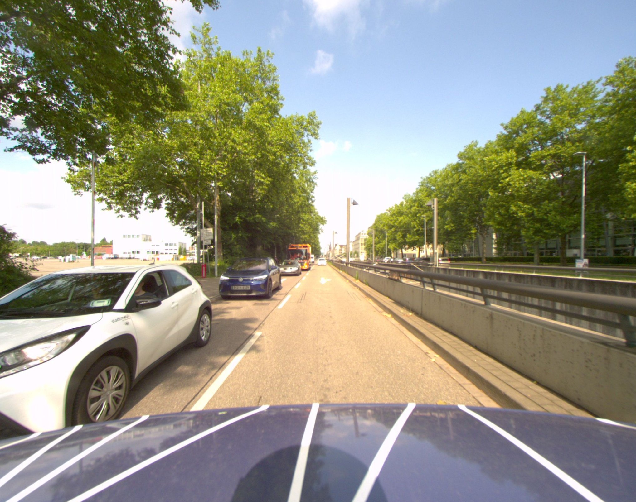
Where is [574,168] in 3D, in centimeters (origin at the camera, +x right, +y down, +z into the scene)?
(2211, -707, 2495)

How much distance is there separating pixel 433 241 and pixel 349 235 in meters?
42.2

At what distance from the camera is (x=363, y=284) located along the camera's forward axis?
15.2 m

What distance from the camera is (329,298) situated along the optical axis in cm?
1116

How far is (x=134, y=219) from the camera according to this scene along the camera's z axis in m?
23.3

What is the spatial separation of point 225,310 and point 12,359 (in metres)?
7.05

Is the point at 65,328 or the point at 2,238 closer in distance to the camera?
the point at 65,328

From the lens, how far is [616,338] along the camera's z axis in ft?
7.03

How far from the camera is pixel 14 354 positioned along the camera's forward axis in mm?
2221

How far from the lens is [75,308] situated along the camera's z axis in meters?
4.09

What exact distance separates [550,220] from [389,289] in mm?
25283

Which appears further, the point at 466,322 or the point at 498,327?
the point at 466,322

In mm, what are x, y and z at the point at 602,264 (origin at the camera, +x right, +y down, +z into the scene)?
(18288, 871, 18393)

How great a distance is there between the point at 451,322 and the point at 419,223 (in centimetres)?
5512

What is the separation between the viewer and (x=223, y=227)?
25.7 m

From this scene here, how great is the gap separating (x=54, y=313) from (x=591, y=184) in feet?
116

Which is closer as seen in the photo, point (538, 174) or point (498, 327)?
point (498, 327)

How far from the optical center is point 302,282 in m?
18.8

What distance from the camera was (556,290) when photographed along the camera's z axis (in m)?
12.2

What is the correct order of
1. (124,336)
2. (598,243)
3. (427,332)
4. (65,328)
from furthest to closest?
(598,243) → (427,332) → (124,336) → (65,328)

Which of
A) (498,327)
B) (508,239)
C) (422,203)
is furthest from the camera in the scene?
(422,203)

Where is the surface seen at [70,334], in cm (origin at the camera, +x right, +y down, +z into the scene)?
(-230, 78, 259)

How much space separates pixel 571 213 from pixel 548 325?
102ft
